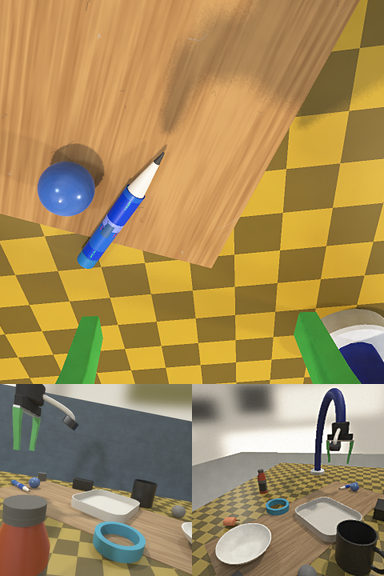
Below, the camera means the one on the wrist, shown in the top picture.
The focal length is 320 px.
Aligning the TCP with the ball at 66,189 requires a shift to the left.
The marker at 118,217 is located 5.2 in from the end effector's fingertips.
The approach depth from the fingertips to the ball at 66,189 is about 3.9 in.
